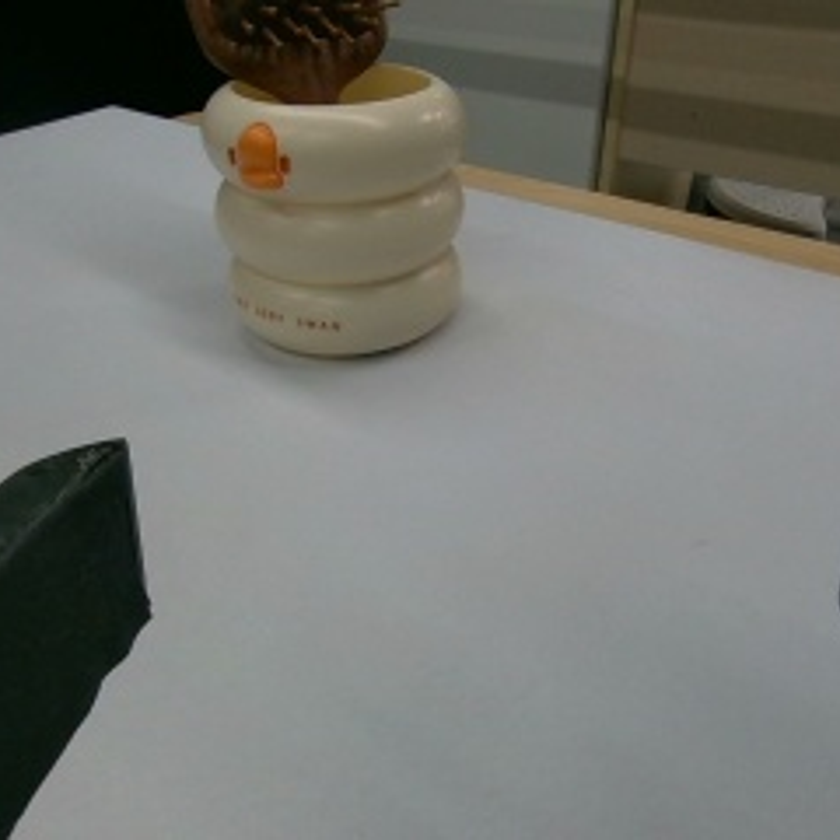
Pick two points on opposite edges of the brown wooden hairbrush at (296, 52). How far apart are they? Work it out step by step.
Actual span ≈ 6.8 cm
Edge pixels: (204, 52), (379, 52)
Apparent span = 379 - 204 = 175 px
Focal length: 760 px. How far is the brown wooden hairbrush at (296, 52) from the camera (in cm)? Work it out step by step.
Distance from the camera = focal length × actual span / apparent span = 760 × 6.8 / 175 = 29.5 cm
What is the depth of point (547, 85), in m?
1.471
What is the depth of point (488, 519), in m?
0.239
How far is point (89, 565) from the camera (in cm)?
7.8
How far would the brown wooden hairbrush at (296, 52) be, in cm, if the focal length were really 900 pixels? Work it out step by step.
Distance from the camera = focal length × actual span / apparent span = 900 × 6.8 / 175 = 35.0 cm
